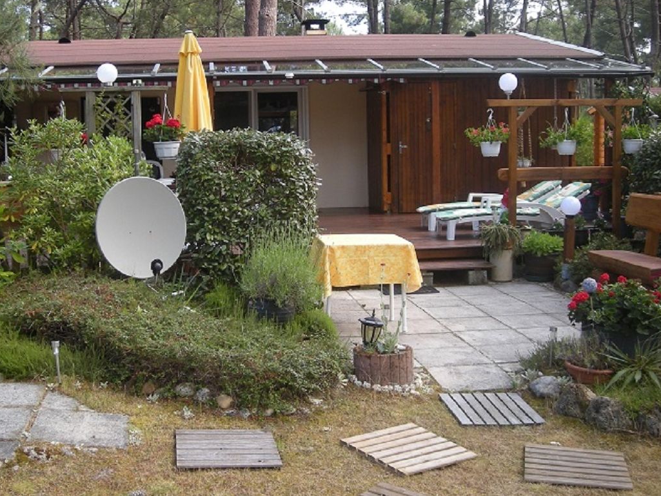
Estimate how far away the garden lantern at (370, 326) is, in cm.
505.9
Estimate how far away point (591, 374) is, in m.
4.785
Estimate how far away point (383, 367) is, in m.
4.984
